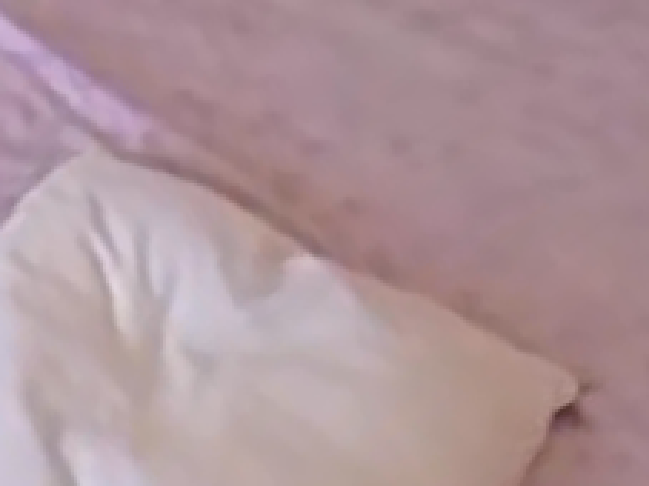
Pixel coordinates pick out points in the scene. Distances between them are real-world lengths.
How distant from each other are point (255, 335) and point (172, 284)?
62 mm

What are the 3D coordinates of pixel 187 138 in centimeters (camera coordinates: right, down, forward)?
(-10.4, -7.9, 158.6)

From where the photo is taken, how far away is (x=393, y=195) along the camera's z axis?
1611mm

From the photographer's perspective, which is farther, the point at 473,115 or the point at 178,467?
the point at 473,115

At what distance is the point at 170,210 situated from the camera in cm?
133.2

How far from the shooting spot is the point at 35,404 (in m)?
1.159

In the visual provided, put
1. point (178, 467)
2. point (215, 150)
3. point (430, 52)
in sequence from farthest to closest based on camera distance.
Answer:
point (430, 52) > point (215, 150) > point (178, 467)

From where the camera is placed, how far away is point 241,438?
1176 millimetres

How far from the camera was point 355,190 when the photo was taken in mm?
1573

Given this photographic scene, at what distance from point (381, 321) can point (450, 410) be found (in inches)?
3.01

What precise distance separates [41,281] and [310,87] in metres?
0.527

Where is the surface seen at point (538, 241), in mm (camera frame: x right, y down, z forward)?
(157, -1, 1562)

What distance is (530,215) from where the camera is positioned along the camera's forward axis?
5.237ft

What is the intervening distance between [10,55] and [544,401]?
1.712 feet

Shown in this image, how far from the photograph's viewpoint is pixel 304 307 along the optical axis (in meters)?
1.282

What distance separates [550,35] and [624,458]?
565 millimetres

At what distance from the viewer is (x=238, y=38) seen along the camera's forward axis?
1713mm

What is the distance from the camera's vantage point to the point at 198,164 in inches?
61.69

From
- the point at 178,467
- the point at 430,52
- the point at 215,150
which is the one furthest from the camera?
the point at 430,52

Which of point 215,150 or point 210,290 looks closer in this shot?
point 210,290

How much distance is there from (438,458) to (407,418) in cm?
2.9

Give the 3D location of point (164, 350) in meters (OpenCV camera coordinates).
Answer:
(-0.094, 0.063, 1.231)

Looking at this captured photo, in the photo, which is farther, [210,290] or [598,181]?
[598,181]
